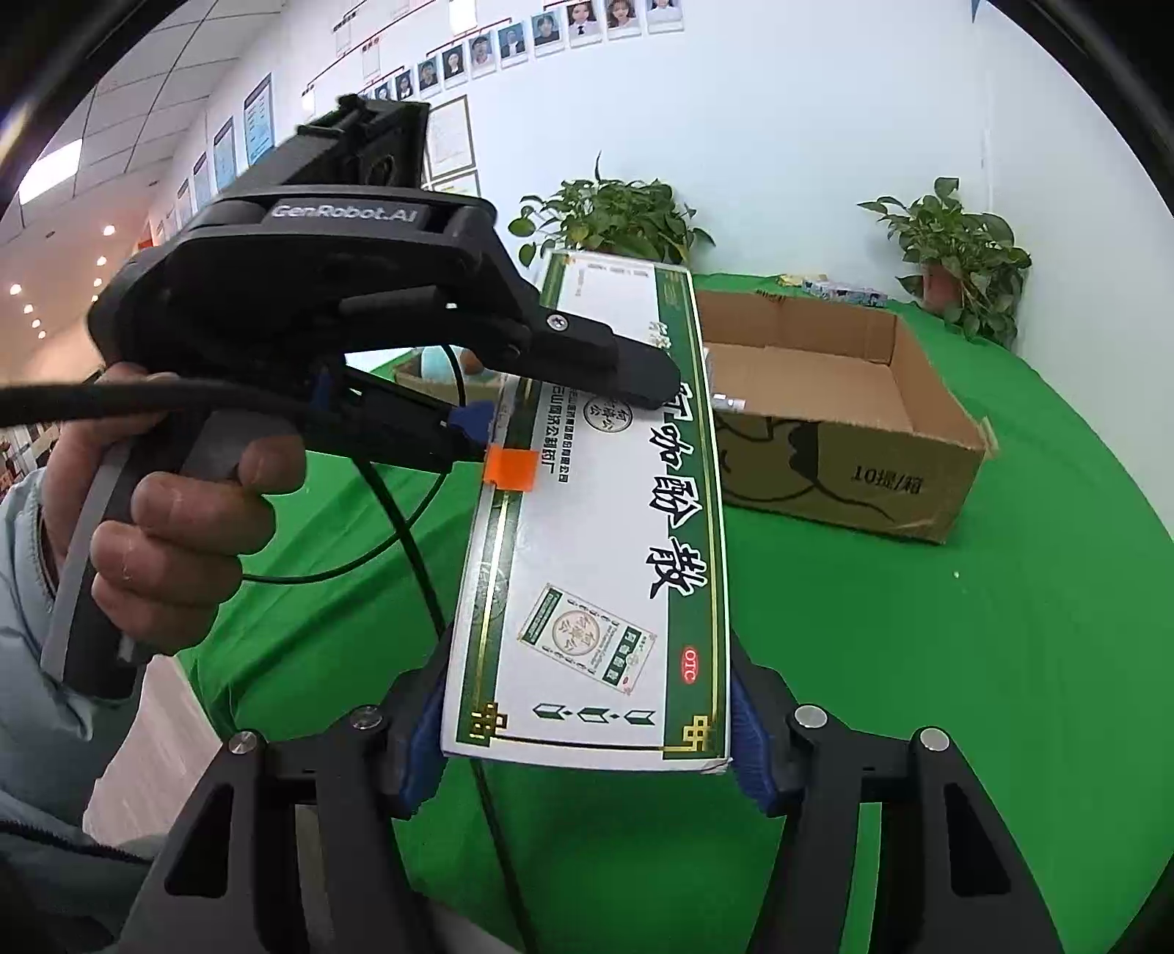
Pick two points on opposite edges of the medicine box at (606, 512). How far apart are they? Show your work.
Physical size: about 6.4 cm
Edge pixels: (478, 503), (724, 522)
Size in the image = sqrt((724 - 478)^2 + (522 - 503)^2) = 247 px
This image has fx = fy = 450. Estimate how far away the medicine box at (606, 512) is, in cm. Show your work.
Depth = focal length * physical size / size in the image = 450 * 6.4 / 247 = 11.7 cm
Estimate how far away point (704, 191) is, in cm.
104.1
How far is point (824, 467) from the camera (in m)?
0.244
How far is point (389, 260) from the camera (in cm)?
7.8
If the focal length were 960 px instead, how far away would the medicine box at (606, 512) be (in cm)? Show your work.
Depth = focal length * physical size / size in the image = 960 * 6.4 / 247 = 24.9 cm
